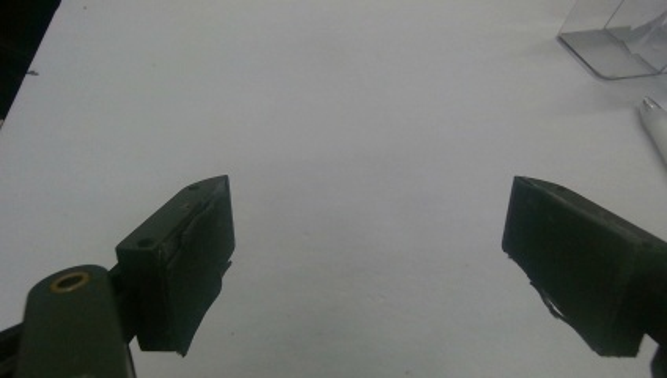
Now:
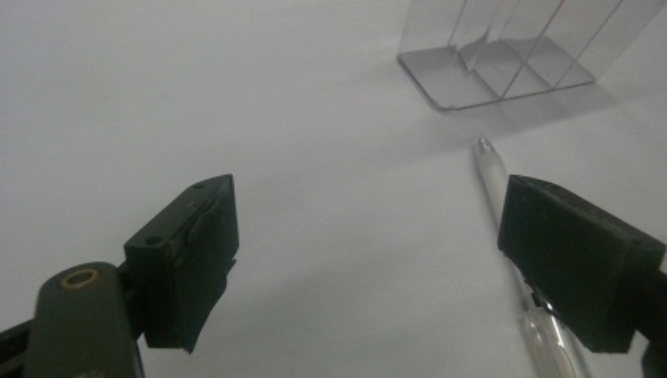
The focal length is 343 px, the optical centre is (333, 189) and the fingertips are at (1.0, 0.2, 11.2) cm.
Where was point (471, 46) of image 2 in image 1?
[642, 28]
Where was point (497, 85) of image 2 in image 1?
[656, 62]
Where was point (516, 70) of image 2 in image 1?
out of view
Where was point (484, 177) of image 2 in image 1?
[651, 129]
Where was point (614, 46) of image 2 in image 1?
out of view
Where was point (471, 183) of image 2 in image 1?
[637, 135]
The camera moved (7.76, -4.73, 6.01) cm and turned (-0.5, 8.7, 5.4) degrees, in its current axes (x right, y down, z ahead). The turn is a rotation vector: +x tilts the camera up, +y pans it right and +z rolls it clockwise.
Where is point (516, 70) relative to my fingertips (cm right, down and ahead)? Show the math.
Same point in image 1: out of view, so can't triangulate
Depth by eye ≈ 18.6 cm
Right of the camera = (x - centre x) * depth / focal length = (516 - 333) * 18.6 / 343 = 9.9 cm
Down from the camera = (y - centre y) * depth / focal length = (70 - 189) * 18.6 / 343 = -6.5 cm
Offset = (right, down, depth) - fingertips = (9.9, -6.5, 18.6) - (1.0, 0.2, 11.2) = (8.9, -6.7, 7.4) cm
Is that point where the fingertips would close? no
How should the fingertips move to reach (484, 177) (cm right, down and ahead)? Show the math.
Same point in image 1: (651, 129)
Lens distortion: small
Without the rotation = (651, 129) rotated by (0.5, -8.7, -5.4) degrees = (560, 109)
Disparity in x = 560 - 484 = 76 px
Pixels from centre = 560 - 333 = 227 px
Depth = (focal length * move right - pixels from centre * move ahead) / disparity = (343 * 7.76 - 227 * 6.01) / 76 = (2661.68 - 1364.27) / 76 = 1297.41 / 76 = 17.1 cm
Right of the camera = (x - centre x) * depth / focal length = (484 - 333) * 17.1 / 343 = 7.5 cm
Down from the camera = (y - centre y) * depth / focal length = (177 - 189) * 17.1 / 343 = -0.6 cm
Offset = (right, down, depth) - fingertips = (7.5, -0.6, 17.1) - (1.0, 0.2, 11.2) = (6.5, -0.8, 5.9) cm
Is that point where the fingertips would close? no
